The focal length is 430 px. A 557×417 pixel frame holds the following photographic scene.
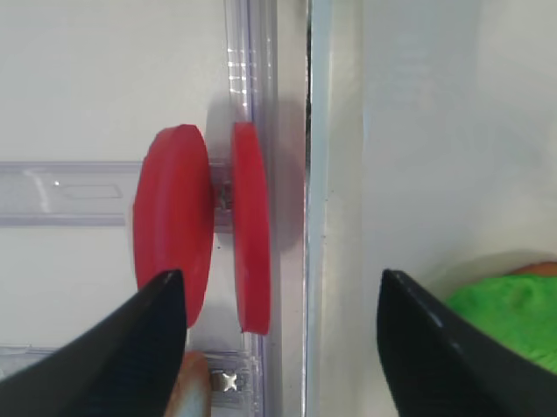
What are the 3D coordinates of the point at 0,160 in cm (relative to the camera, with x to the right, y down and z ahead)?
(-14.0, -2.4, 21.8)

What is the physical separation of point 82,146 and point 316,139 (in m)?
0.115

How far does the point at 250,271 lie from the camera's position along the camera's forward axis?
137 mm

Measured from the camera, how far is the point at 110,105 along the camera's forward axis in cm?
20.4

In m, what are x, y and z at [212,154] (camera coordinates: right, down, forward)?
(-0.032, -0.027, 0.209)

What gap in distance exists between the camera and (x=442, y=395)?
0.081 metres

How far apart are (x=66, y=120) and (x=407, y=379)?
0.189 meters

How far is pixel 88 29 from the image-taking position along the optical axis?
0.630 feet

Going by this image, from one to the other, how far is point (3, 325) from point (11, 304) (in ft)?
0.055

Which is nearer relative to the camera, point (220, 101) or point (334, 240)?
point (220, 101)

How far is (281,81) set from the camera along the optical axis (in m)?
0.195

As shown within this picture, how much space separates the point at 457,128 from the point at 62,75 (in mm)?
186

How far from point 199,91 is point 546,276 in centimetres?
18.3

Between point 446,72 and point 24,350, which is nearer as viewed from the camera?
point 446,72

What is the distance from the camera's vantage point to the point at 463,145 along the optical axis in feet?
0.657

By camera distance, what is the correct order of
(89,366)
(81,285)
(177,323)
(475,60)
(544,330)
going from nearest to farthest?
(89,366) < (177,323) < (475,60) < (544,330) < (81,285)

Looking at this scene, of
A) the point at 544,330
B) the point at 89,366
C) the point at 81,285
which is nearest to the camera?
the point at 89,366

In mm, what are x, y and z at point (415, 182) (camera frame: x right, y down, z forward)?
(67, -13, 209)

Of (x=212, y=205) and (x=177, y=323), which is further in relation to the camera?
(x=212, y=205)

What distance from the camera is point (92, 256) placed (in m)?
0.235

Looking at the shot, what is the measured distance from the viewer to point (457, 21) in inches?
7.10

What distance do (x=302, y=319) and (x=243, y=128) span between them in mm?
128

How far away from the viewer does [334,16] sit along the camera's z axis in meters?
0.183
